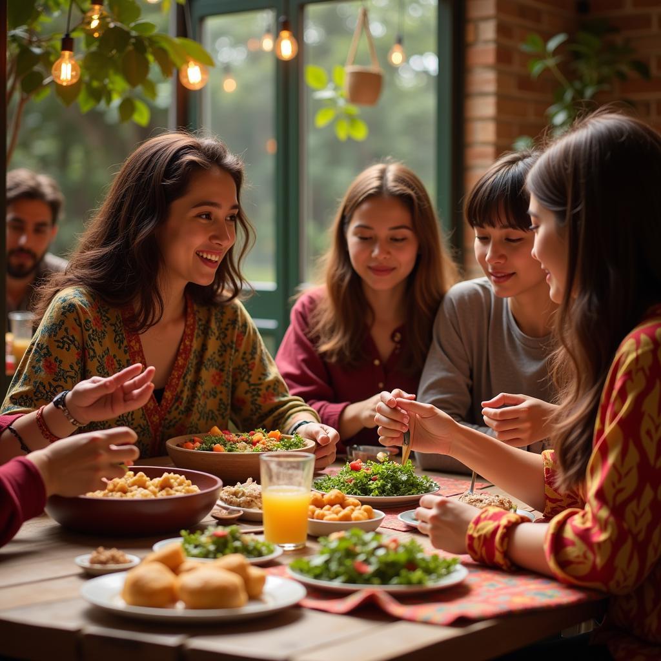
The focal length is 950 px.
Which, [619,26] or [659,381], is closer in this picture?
[659,381]

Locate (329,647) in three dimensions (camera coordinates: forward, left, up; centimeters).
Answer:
(114, 0, -38)

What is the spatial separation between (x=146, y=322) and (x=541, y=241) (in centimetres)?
104

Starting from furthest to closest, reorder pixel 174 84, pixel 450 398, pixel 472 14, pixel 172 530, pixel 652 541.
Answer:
pixel 174 84 > pixel 472 14 > pixel 450 398 > pixel 172 530 > pixel 652 541

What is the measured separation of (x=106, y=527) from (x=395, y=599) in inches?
21.2

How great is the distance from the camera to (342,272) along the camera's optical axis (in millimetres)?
2838

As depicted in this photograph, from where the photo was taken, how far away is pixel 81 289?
7.18 feet

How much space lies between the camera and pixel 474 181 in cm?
412

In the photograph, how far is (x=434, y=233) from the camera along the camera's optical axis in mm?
2822

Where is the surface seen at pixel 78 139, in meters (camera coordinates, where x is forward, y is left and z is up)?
(11.07, 2.95, 2.23)

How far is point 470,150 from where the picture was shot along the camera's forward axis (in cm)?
417

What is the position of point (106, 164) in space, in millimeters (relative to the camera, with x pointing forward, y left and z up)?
(11164, 2643, 1959)

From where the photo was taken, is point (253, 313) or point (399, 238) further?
point (253, 313)

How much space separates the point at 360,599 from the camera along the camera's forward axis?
4.17ft

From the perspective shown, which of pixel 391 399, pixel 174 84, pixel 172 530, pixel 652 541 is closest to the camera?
pixel 652 541

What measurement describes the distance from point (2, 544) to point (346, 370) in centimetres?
145

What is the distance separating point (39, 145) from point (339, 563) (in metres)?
10.5

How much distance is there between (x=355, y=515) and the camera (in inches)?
64.4

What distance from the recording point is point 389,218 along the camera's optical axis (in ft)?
8.98

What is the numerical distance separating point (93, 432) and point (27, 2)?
4.65ft

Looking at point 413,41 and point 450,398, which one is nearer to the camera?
point 450,398

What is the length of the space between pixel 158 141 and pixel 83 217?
30.3ft

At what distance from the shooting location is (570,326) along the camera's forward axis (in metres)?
1.54
